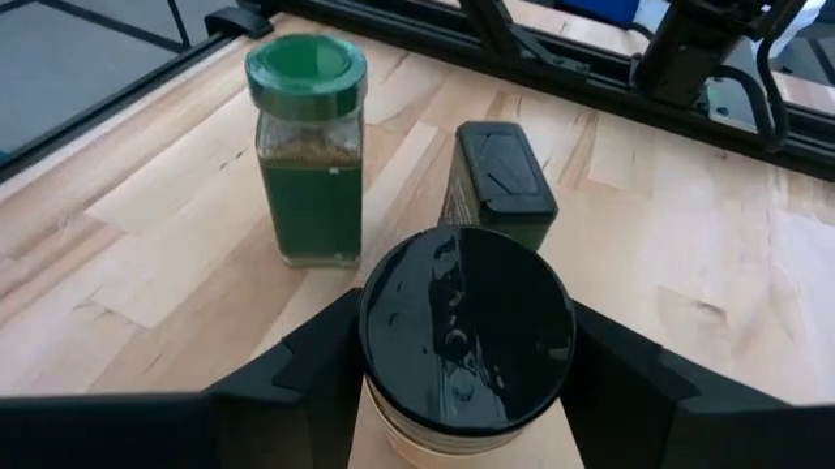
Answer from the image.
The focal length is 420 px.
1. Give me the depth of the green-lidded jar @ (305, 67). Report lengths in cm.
16.4 centimetres.
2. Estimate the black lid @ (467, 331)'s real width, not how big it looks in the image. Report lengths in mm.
43 millimetres.
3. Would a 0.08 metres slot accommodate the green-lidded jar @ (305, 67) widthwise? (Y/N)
Y.
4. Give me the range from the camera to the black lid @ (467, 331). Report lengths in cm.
8.4 centimetres.
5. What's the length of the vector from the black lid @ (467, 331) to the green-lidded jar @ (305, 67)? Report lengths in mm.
129 millimetres.
